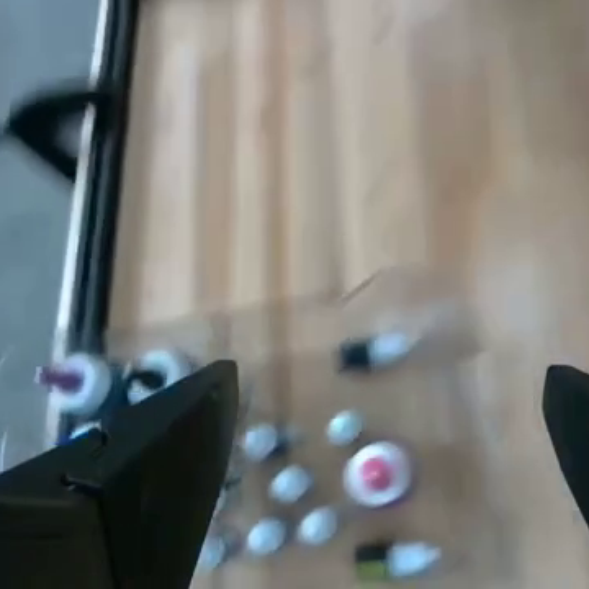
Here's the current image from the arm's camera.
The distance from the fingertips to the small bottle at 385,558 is 0.25 meters.
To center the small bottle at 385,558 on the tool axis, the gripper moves 0.01 meters to the right and 0.20 meters down.
